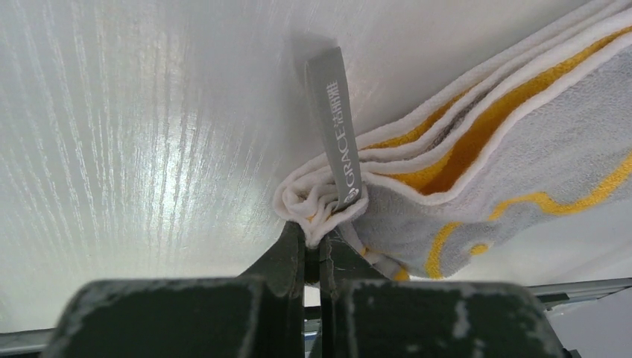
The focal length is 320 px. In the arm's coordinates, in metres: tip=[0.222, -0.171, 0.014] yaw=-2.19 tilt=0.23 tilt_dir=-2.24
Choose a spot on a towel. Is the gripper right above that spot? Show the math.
Towel: at (477, 171)
Where the gripper would land: (310, 205)
Error right in the picture ≈ 0.066 m
Error up in the picture ≈ 0.028 m
Picture right, in the arm's axes = (cos(yaw), sin(yaw)) = (cos(-2.19), sin(-2.19)) = (-0.580, -0.814)
Picture up, in the arm's axes = (-sin(yaw), cos(yaw)) = (0.814, -0.580)
Move = error right * picture right + error up * picture up = 0.066 * (-0.580, -0.814) + 0.028 * (0.814, -0.580) = (-0.015, -0.070) m
New position = tip + move = (0.222, -0.171) + (-0.015, -0.070) = (0.207, -0.241) m
Length of the move = sqrt((-0.015)^2 + (-0.070)^2) = 0.072 m
Lined up (within 0.02 m)? 0.072 >= 0.02, so no
